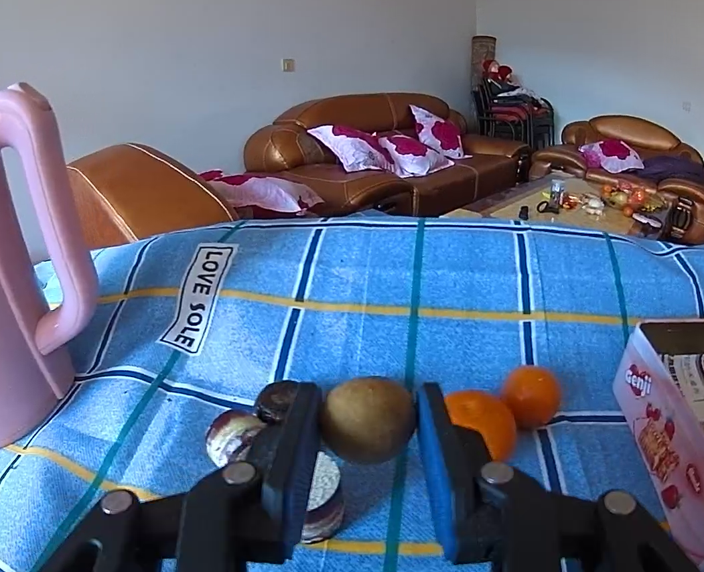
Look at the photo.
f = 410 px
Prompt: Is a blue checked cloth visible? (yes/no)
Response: Yes.

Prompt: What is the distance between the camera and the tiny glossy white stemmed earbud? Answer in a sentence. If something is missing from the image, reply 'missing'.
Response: missing

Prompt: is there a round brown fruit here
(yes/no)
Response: Yes.

